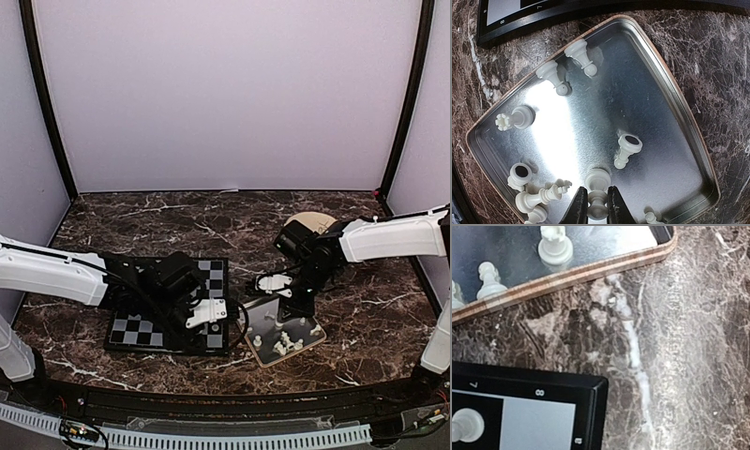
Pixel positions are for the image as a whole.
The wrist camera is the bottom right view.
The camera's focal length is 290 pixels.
distance from camera to pixel (608, 337): 0.150 m
estimated depth of pixel (517, 406): 0.125 m
shallower of pixel (547, 434) and pixel (524, 268): pixel (547, 434)
pixel (581, 269) depth value: 0.138 m
true distance pixel (615, 310) to pixel (547, 434): 0.071 m
Distance (pixel (524, 268), pixel (717, 237)): 0.114 m
pixel (615, 310) z distance from camera: 0.152 m
